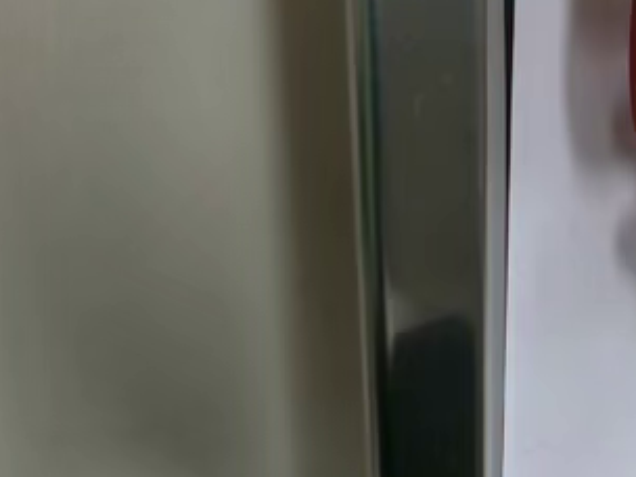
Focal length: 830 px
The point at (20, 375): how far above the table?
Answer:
0.0 cm
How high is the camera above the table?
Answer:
10.1 cm
